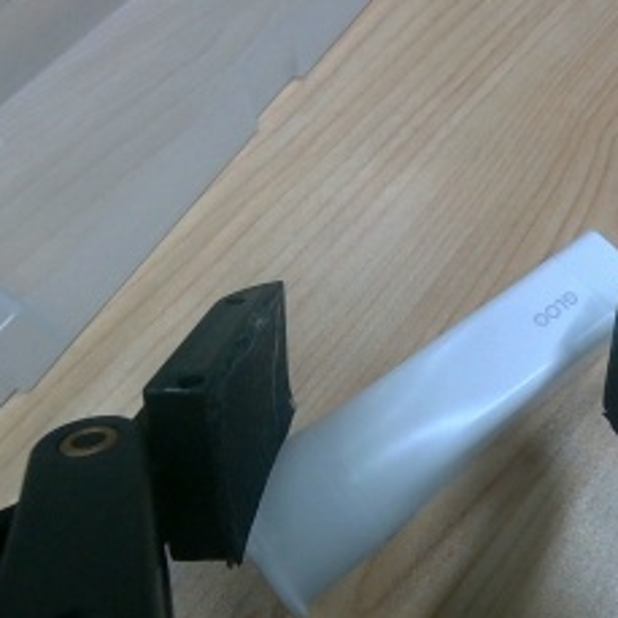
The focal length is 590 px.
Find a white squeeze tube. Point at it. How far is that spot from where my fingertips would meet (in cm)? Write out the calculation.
Where the fingertips would meet: at (446, 349), depth ≈ 11.4 cm
White squeeze tube: at (365, 465), depth ≈ 9.6 cm
Forward = object depth - fingertip depth = 9.6 - 11.4 = -1.8 cm
Right of the fingertips ≈ -1.5 cm
Down from the fingertips ≈ 1.8 cm
Total distance = sqrt(forward^2 + right^2 + down^2) = sqrt((-1.8)^2 + (-1.5)^2 + 1.8^2) = 3.0 cm
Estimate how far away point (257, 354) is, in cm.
8.4
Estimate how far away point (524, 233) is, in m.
0.14
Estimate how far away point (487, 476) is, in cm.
11.6
